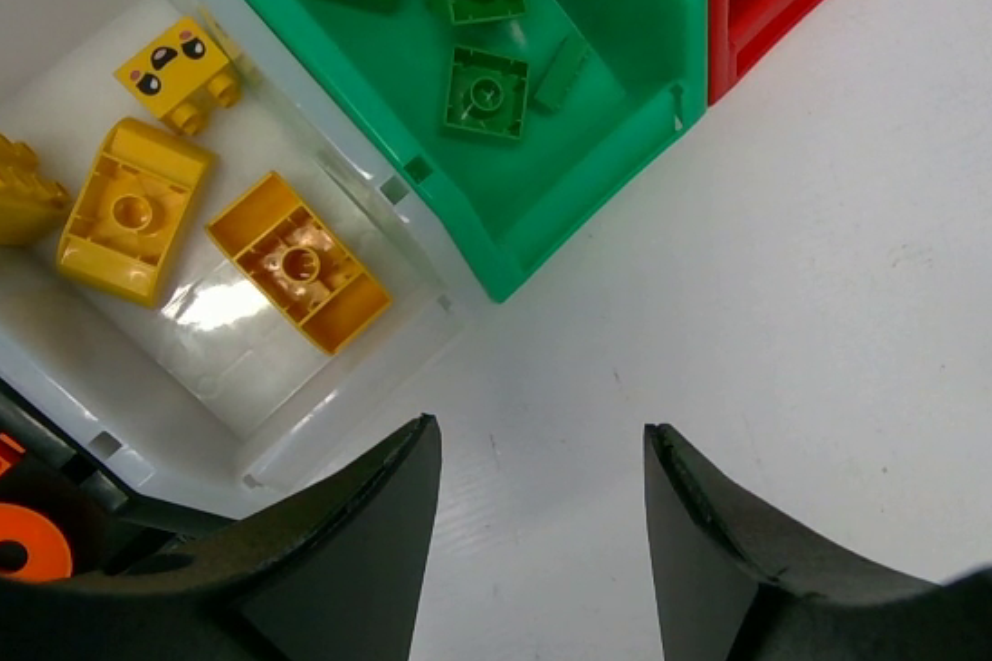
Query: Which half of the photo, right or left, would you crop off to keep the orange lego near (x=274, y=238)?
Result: Right.
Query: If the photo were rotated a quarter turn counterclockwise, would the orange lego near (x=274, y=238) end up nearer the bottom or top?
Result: Bottom.
